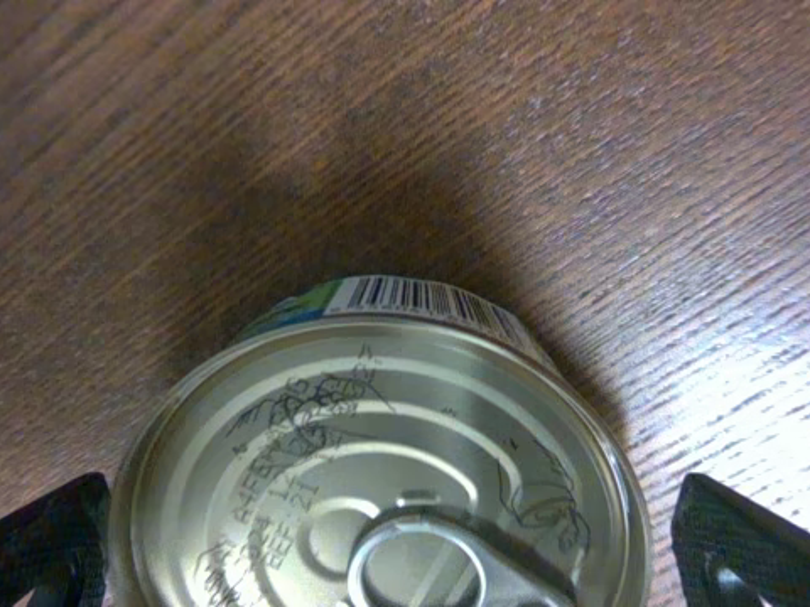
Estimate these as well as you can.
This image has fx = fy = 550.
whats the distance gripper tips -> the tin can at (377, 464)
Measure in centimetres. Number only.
2.5

